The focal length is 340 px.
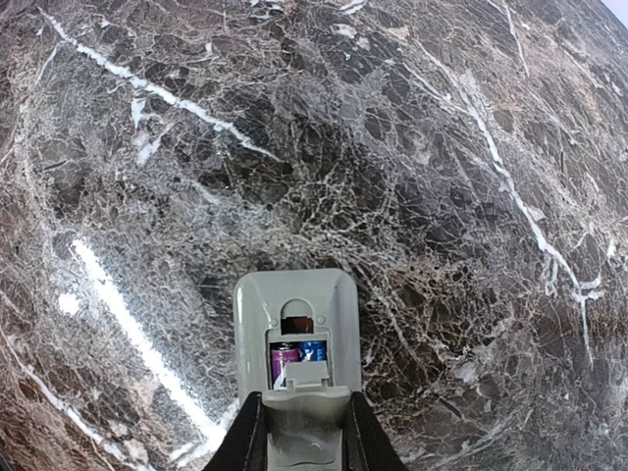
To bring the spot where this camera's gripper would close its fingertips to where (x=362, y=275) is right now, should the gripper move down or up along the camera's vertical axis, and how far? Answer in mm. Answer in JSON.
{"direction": "up", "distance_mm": 35}

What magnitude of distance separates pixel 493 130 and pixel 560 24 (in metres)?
0.185

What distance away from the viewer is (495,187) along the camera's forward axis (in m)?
0.161

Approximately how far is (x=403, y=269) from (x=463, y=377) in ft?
0.203

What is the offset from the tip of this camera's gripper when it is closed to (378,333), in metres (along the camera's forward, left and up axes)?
(0.050, -0.032, 0.009)

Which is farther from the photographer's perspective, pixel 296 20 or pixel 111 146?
pixel 296 20

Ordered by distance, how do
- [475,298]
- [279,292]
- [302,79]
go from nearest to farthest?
1. [279,292]
2. [475,298]
3. [302,79]

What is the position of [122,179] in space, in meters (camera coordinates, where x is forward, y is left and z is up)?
(0.153, 0.093, 0.029)

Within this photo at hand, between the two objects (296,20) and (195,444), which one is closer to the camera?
(195,444)

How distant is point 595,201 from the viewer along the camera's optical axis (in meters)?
0.164

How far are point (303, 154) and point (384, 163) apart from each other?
0.040m

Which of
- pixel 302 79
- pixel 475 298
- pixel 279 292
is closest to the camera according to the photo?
pixel 279 292

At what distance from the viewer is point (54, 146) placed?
0.512 feet

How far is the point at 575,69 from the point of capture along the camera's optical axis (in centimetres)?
19.0

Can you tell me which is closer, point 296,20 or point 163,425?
point 163,425

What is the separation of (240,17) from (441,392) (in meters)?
0.239

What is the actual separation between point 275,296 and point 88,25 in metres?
0.236

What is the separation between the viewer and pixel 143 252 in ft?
0.480

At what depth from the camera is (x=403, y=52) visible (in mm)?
177

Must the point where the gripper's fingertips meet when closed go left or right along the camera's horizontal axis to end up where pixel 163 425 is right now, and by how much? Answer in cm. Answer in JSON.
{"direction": "left", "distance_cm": 6.6}

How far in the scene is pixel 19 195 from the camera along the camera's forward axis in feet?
0.489

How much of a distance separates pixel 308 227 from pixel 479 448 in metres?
0.144

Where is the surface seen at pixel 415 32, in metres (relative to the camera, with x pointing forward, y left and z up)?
(0.182, -0.072, 0.131)

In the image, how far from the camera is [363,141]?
163mm

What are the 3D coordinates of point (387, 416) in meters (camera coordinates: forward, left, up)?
(0.135, -0.038, -0.082)

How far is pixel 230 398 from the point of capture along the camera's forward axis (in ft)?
0.441

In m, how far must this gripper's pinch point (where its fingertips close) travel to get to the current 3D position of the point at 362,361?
0.054
